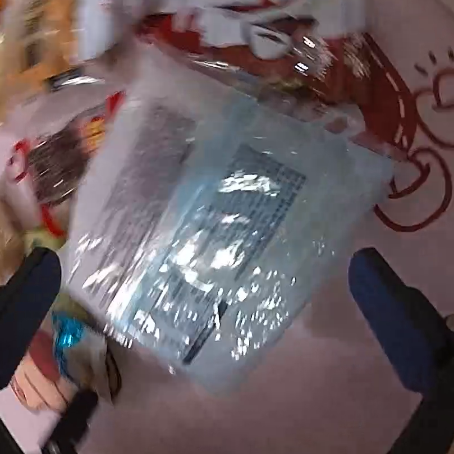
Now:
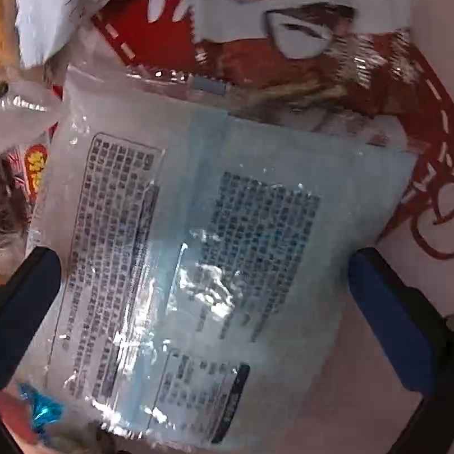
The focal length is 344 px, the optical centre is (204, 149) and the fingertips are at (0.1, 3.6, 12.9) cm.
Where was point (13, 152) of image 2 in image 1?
[81, 119]
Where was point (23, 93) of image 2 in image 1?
[91, 73]
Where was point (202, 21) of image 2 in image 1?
[208, 30]
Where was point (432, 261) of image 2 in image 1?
[391, 231]
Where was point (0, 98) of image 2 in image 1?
[73, 77]
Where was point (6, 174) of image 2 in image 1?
[75, 137]
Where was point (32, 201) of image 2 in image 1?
[90, 158]
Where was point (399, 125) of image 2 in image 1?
[359, 112]
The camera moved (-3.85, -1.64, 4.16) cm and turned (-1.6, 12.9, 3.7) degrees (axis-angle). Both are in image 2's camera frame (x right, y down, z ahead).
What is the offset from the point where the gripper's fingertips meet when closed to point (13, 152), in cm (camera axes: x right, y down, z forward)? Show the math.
In image 1: (81, 119)
Lens distortion: too large to triangulate
Depth ≈ 13.6 cm
Right of the camera ≈ -8.5 cm
Down from the camera ≈ 0.1 cm
From the fingertips = (right, down, depth) - fingertips = (-8.5, 0.1, 13.6) - (0.1, 3.6, 12.9) = (-8.6, -3.5, 0.7) cm
Between the fingers? no
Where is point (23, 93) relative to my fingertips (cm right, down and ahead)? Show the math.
In image 1: (91, 73)
Lens distortion: too large to triangulate
Depth ≈ 11.2 cm
Right of the camera ≈ -6.6 cm
Down from the camera ≈ -2.0 cm
From the fingertips = (right, down, depth) - fingertips = (-6.6, -2.0, 11.2) - (0.1, 3.6, 12.9) = (-6.7, -5.6, -1.7) cm
Between the fingers? no
